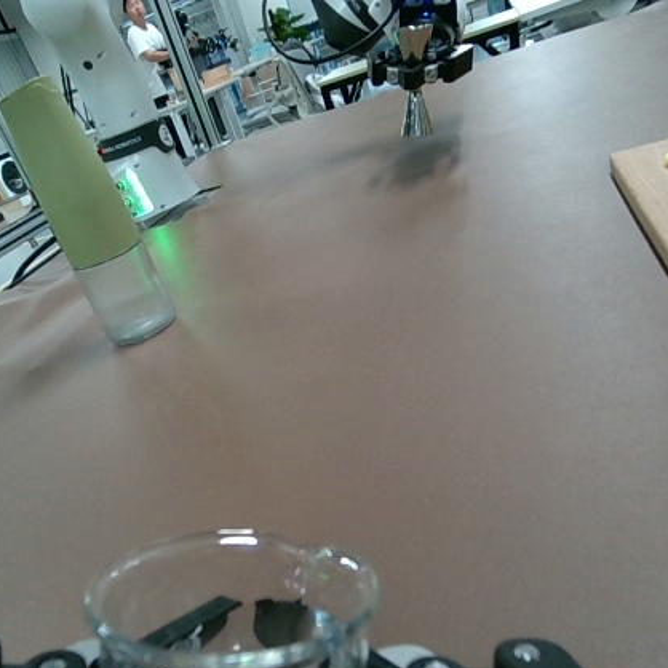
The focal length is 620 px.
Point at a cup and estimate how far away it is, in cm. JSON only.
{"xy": [198, 616], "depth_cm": 14.6}
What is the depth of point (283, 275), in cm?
62.4
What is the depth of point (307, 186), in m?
0.924
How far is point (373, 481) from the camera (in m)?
0.315
